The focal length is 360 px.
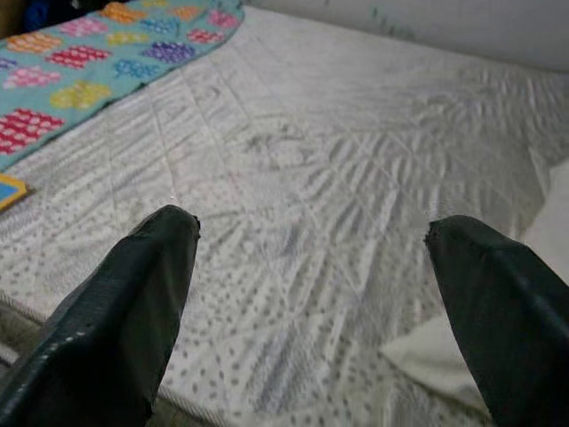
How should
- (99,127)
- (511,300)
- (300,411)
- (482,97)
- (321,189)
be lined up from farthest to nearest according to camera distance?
(482,97)
(99,127)
(321,189)
(300,411)
(511,300)

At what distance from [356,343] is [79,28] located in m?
1.235

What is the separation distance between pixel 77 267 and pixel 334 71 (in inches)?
33.42

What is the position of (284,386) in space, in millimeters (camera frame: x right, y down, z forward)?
(0, 192, 398)

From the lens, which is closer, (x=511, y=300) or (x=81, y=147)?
(x=511, y=300)

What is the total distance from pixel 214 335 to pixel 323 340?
0.131m

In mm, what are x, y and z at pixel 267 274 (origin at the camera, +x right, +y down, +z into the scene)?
(-25, 88, 505)

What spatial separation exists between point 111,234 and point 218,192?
0.586 ft

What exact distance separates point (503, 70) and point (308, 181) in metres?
0.908

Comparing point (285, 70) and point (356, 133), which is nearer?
point (356, 133)

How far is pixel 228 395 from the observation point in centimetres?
38.7

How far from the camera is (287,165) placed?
0.695 m

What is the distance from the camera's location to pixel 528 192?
705 mm

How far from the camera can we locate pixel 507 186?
2.337 ft

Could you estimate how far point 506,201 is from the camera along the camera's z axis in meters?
0.677

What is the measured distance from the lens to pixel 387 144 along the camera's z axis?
0.779 metres

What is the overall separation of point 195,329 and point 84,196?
31.8cm

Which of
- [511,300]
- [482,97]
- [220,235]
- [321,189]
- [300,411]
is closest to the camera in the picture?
[511,300]

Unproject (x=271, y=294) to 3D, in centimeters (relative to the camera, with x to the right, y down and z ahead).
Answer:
(-1.8, 11.1, 48.1)

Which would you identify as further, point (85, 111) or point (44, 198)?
point (85, 111)

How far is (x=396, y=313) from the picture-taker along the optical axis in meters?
0.477

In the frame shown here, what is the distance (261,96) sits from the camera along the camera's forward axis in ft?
2.934

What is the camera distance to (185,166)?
66.8 centimetres
